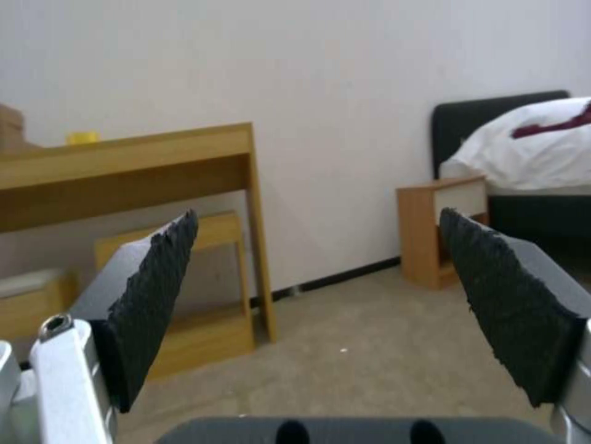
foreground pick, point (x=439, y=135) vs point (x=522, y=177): point (x=522, y=177)
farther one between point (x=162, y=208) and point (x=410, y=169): point (x=410, y=169)
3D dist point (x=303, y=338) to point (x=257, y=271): 0.4 m
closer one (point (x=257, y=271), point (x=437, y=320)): point (x=437, y=320)
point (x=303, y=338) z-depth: 1.4 m
